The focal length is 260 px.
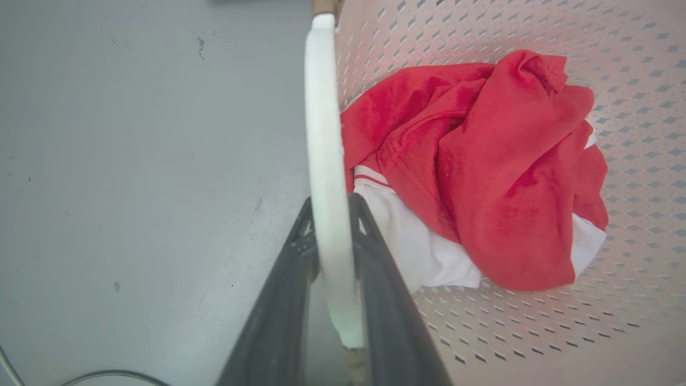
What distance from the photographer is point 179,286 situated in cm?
24.3

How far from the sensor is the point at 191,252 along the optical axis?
0.244 m

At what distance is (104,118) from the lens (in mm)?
239

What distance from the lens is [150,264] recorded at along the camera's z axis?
246 mm

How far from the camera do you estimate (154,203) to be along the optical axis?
24.4 centimetres

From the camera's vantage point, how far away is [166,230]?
246 millimetres

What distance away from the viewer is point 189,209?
9.68 inches
